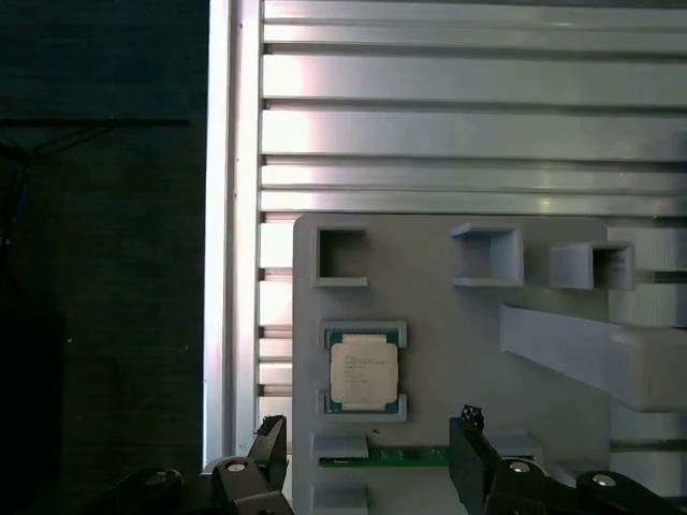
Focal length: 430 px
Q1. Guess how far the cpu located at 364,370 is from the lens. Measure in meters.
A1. Roughly 0.272 meters.

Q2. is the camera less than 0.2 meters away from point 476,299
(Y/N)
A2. N

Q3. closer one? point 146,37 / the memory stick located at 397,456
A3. The memory stick located at 397,456, by the look of it.

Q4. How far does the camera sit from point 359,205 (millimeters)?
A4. 297 millimeters.

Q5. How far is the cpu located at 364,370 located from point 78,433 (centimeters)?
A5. I'd say 116.6 centimeters.

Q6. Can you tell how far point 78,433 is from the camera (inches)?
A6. About 43.8 inches.

